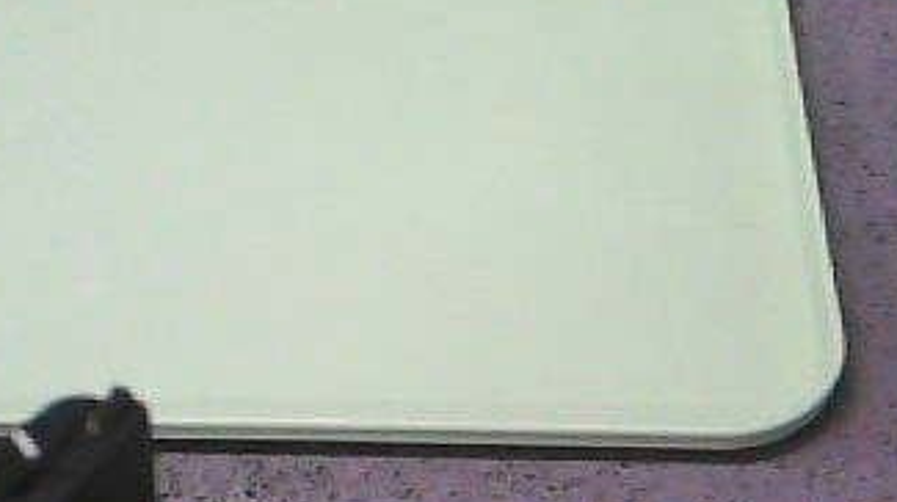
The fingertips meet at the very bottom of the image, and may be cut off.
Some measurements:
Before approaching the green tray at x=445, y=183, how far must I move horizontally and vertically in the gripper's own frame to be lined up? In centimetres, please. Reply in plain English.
In gripper coordinates, pointing the fingers straight at the green tray at x=445, y=183 calls for a shift of 3.1 cm left and 10.5 cm down.
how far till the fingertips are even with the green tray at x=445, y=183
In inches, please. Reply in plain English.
Moving straight along its axis, the tool tip reaches the level of the green tray at x=445, y=183 after 12.0 in.
